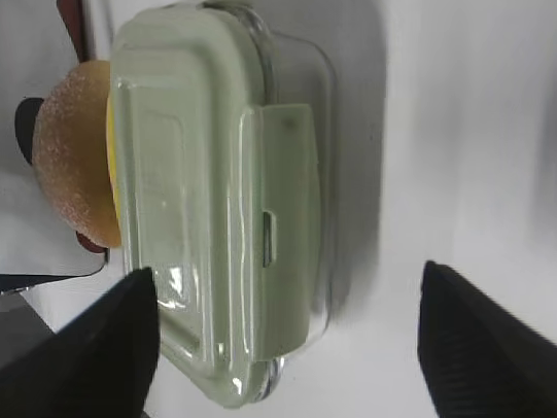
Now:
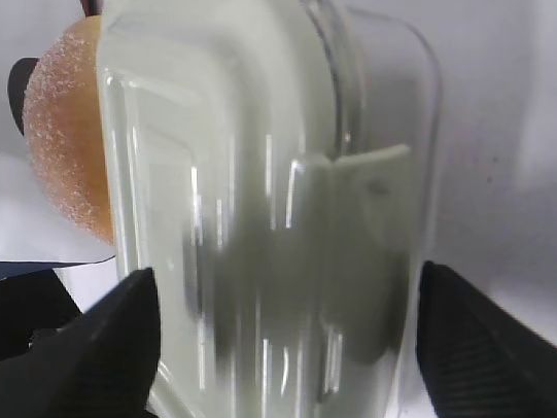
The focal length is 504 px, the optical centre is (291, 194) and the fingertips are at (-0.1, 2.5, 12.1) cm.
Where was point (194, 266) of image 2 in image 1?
[181, 200]
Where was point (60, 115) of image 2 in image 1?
[66, 133]
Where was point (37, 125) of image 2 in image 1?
[48, 141]
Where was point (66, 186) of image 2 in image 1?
[69, 190]
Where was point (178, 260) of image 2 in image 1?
[170, 198]
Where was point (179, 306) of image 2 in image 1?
[170, 239]
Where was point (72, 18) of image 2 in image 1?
[68, 67]
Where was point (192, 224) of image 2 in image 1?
[179, 171]
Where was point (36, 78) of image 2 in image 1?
[47, 106]
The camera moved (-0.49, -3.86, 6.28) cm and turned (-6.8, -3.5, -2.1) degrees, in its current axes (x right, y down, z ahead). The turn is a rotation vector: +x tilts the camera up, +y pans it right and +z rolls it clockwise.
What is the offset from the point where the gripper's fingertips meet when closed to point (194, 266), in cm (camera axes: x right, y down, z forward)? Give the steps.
In image 1: (181, 200)
Lens distortion: small
Corrected for the turn = (181, 200) rotated by (6.8, 3.5, 2.1) degrees = (213, 137)
Shift in y = 137 - 266 = -129 px
Pixels from centre = 137 - 194 = -57 px
Depth = (focal length · move down - pixels from centre · move ahead) / shift = (504 · (-3.86) - (-57) · 6.28) / (-129) = (-1945.44 - (-357.96)) / (-129) = -1587.48 / (-129) = 12.3 cm
Right of the camera = (x - centre x) · depth / focal length = (194 - 291) · 12.3 / 504 = -2.4 cm
Down from the camera = (y - centre y) · depth / focal length = (266 - 194) · 12.3 / 504 = 1.8 cm
Offset = (right, down, depth) - fingertips = (-2.4, 1.8, 12.3) - (-0.1, 2.5, 12.1) = (-2.3, -0.7, 0.2) cm
Between the fingers? maybe
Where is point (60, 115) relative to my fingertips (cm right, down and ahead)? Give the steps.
In image 1: (66, 133)
Lens distortion: small
Corrected for the turn = (66, 133) rotated by (6.8, 3.5, 2.1) degrees = (101, 66)
Shift in y = 66 - 115 = -49 px
Pixels from centre = 66 - 194 = -128 px
Depth = (focal length · move down - pixels from centre · move ahead) / shift = (504 · (-3.86) - (-128) · 6.28) / (-49) = (-1945.44 - (-803.84)) / (-49) = -1141.6 / (-49) = 23.3 cm
Right of the camera = (x - centre x) · depth / focal length = (60 - 291) · 23.3 / 504 = -10.7 cm
Down from the camera = (y - centre y) · depth / focal length = (115 - 194) · 23.3 / 504 = -3.7 cm
Offset = (right, down, depth) - fingertips = (-10.7, -3.7, 23.3) - (-0.1, 2.5, 12.1) = (-10.6, -6.2, 11.2) cm
Between the fingers? no
